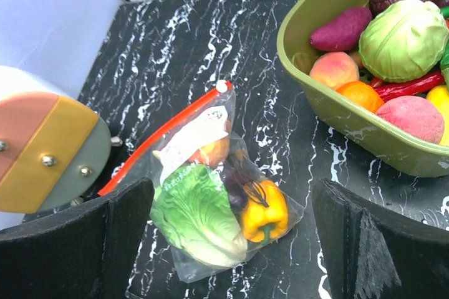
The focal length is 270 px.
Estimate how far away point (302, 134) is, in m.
0.46
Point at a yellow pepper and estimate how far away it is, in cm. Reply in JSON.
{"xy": [265, 212], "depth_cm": 36.2}
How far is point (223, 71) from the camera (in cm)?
57.5
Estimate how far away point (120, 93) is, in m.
0.68
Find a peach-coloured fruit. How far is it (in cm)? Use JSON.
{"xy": [335, 68], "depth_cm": 37.8}
